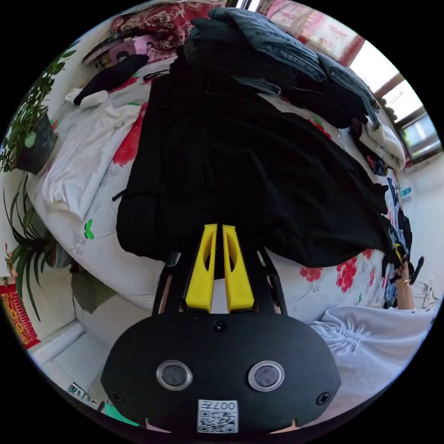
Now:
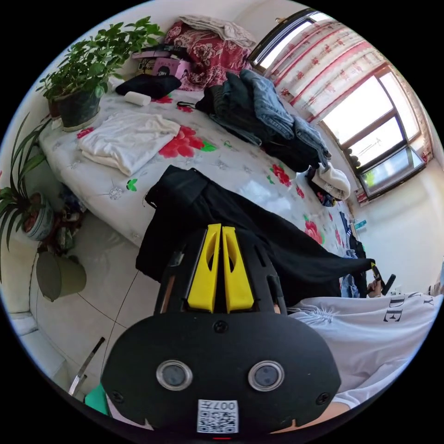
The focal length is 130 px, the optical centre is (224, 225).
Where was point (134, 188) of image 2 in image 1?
[92, 234]
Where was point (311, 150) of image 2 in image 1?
[354, 97]
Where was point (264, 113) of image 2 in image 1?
[267, 41]
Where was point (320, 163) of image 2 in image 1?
[368, 116]
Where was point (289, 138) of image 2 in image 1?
[320, 80]
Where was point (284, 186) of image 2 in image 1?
hidden
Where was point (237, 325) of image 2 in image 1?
on the gripper
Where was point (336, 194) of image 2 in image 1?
[390, 161]
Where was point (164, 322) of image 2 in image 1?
on the gripper
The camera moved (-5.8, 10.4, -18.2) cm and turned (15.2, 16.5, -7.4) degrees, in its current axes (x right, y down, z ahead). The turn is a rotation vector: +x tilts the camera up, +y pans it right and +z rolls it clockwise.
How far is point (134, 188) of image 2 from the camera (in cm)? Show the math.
In image 1: (92, 234)
Lens distortion: too large to triangulate
Estimated depth ≈ 26.2 cm
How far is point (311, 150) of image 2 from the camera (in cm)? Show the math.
In image 1: (354, 97)
Lens distortion: too large to triangulate
Estimated depth ≈ 56.8 cm
